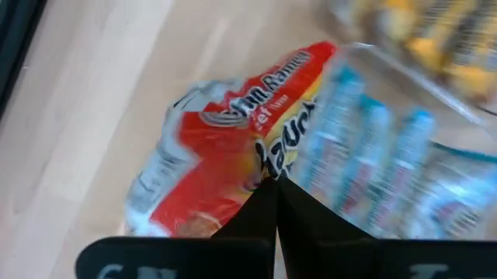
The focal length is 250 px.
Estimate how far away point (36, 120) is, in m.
0.256
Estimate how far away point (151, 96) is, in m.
0.271
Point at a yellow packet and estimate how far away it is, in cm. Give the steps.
Pixel: (430, 43)
Edge pixels: (422, 18), (455, 37)
Span in pixels = √((455 − 422)² + (37 − 18)²) = 38 px
Physical span ≈ 3.4 cm
Depth = focal length × physical span / span in pixels = 250 × 3.4 / 38 = 22.4 cm
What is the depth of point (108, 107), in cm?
26.5
